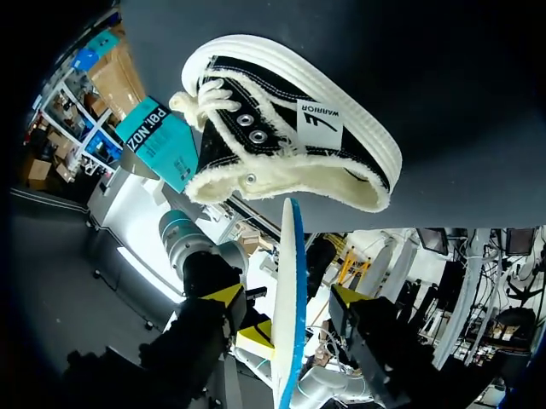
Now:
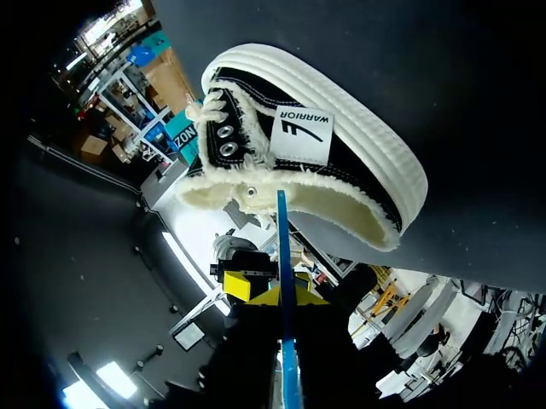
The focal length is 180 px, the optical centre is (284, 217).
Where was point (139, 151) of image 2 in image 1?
[81, 166]
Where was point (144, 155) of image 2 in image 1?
[87, 169]
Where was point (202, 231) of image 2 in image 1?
[153, 237]
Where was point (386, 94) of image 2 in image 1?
[379, 96]
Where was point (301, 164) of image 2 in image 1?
[325, 150]
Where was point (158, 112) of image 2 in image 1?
[96, 119]
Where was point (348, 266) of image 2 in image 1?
[307, 241]
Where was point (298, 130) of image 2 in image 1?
[318, 122]
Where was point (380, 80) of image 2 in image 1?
[376, 86]
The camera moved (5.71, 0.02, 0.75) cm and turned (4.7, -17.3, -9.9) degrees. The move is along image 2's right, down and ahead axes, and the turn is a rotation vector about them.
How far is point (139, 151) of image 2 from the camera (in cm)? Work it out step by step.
Match in image 1: (81, 166)
Lens distortion: too large to triangulate
Depth by eye: about 221.6 cm
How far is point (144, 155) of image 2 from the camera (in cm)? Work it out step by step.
Match in image 1: (87, 169)
Lens distortion: too large to triangulate
Depth by eye: about 230.0 cm
